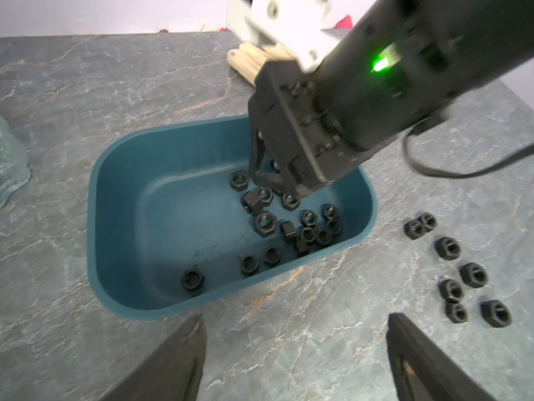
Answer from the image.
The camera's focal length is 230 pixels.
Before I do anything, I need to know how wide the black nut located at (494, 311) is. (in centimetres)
3.0 centimetres.
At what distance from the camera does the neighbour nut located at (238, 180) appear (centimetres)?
27.8 centimetres.
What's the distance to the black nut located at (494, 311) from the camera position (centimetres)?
24.7 centimetres.
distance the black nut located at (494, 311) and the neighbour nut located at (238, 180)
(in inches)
12.7 inches.
